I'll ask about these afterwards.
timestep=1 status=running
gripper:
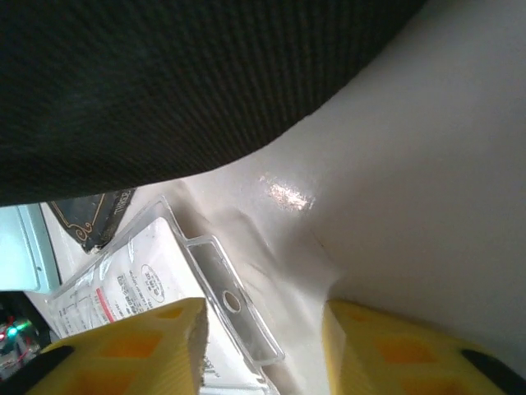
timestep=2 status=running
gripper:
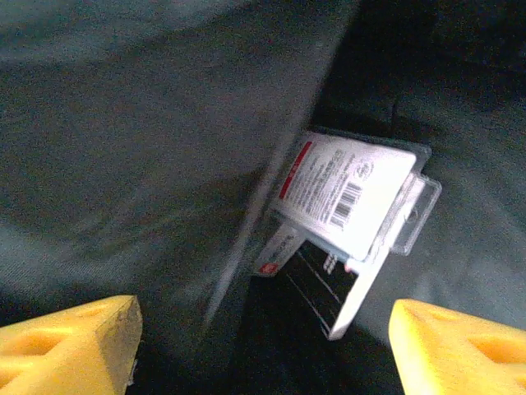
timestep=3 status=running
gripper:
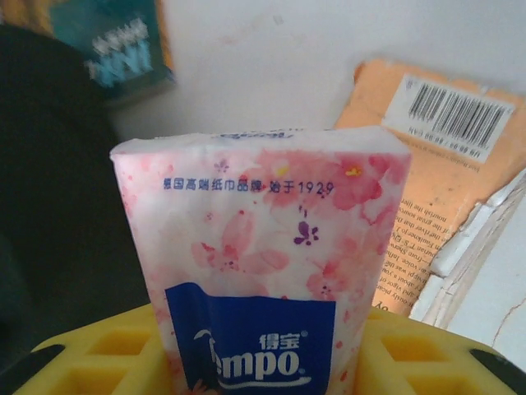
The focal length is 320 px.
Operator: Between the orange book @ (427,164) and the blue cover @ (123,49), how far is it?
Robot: ~24.6 cm
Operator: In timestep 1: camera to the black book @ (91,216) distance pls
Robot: ~14.7 cm
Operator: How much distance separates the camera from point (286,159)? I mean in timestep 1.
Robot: ~8.6 cm
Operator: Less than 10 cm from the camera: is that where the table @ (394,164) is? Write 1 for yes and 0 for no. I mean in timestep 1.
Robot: 1
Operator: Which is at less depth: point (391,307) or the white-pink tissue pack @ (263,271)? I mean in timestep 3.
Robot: the white-pink tissue pack @ (263,271)
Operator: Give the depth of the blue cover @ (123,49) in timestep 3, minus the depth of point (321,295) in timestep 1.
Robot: 17.1 cm
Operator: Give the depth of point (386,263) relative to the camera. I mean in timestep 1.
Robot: ~7.7 cm
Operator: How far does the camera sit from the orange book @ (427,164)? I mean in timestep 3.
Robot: ~17.4 cm
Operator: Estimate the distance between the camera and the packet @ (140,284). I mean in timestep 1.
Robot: ~14.8 cm
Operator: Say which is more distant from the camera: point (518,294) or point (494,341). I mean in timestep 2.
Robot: point (518,294)
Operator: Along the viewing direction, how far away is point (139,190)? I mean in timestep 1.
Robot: ~13.3 cm
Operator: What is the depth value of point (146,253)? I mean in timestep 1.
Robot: ~13.8 cm
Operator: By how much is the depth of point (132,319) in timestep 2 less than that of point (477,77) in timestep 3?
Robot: 10.0 cm
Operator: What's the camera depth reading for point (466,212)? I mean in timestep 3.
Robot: ~16.9 cm
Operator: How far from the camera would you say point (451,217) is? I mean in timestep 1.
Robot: ~6.6 cm
